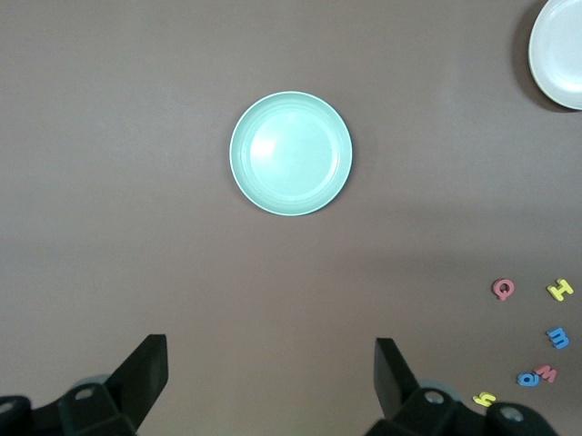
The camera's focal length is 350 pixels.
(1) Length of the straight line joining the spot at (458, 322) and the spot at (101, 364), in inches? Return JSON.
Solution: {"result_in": 26.6}
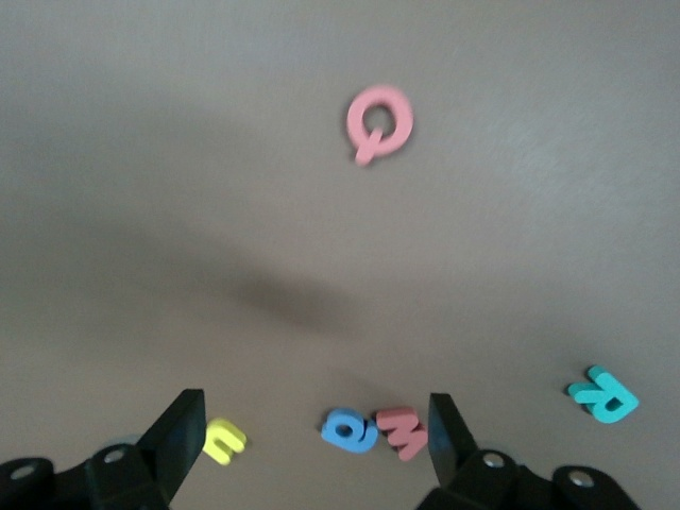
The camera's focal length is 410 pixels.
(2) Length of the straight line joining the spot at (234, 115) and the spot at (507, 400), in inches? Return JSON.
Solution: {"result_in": 9.1}
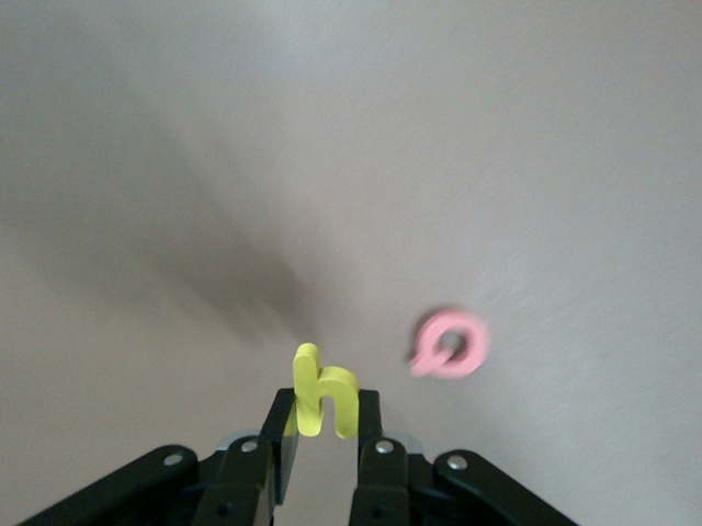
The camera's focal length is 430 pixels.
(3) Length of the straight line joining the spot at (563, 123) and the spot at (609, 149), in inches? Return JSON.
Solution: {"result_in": 1.0}
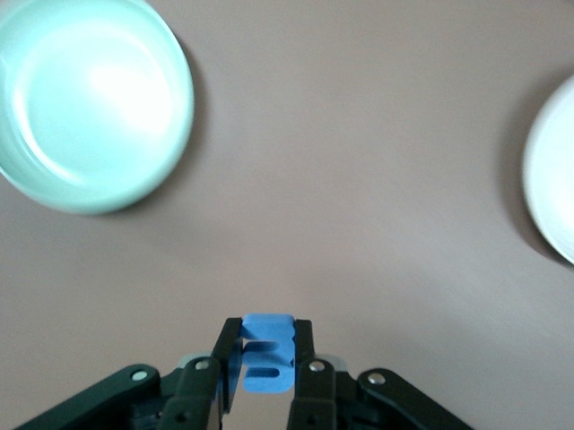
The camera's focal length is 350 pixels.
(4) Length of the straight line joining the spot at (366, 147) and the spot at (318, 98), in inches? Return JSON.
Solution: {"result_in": 2.5}
